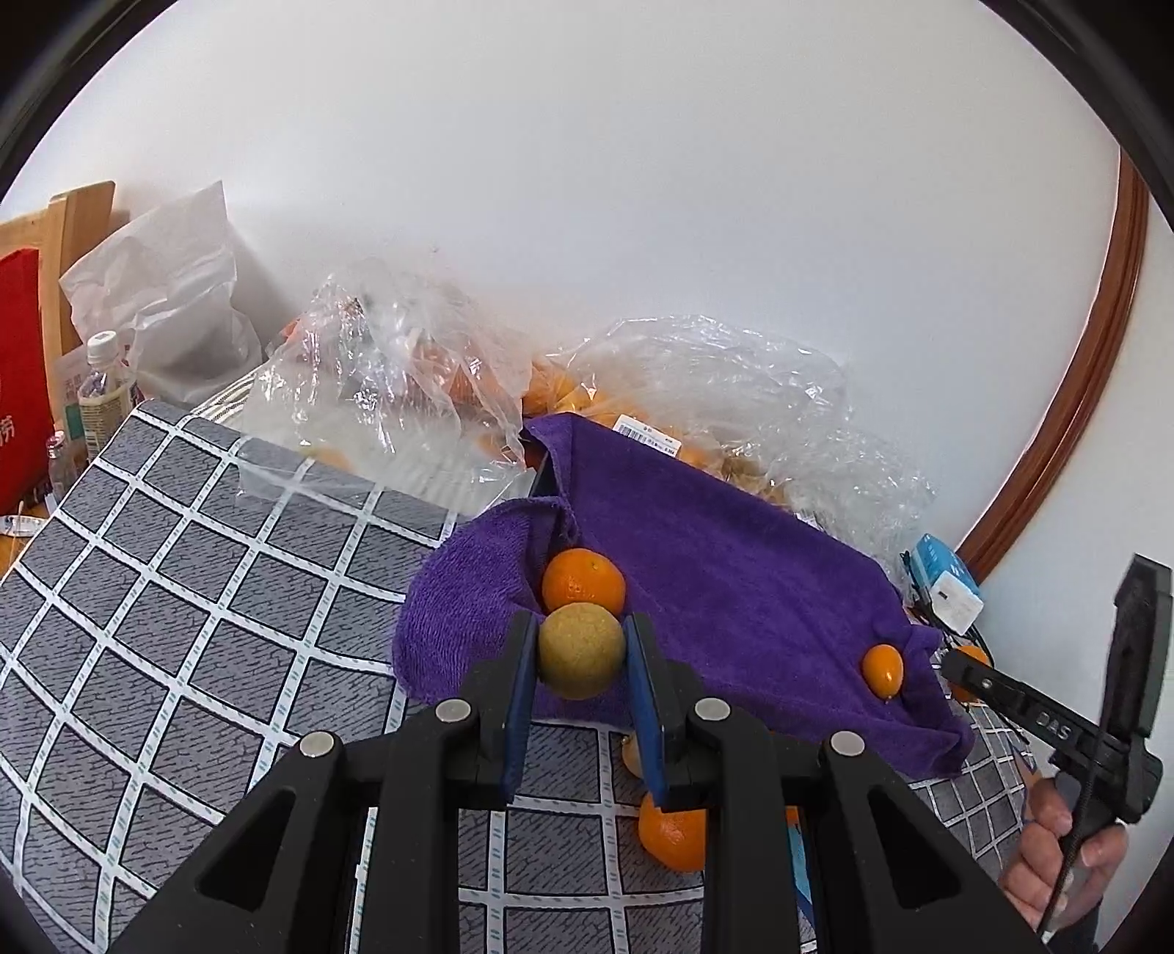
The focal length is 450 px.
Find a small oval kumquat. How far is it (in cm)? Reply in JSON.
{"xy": [882, 668], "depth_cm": 25.6}
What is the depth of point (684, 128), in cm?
30.9
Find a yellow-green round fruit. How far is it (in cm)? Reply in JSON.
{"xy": [581, 649], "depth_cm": 10.5}
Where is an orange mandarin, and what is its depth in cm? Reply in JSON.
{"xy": [583, 580], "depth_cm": 20.2}
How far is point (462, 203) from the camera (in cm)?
35.1
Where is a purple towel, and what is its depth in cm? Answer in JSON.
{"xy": [719, 558], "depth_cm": 32.2}
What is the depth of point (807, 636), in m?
0.285
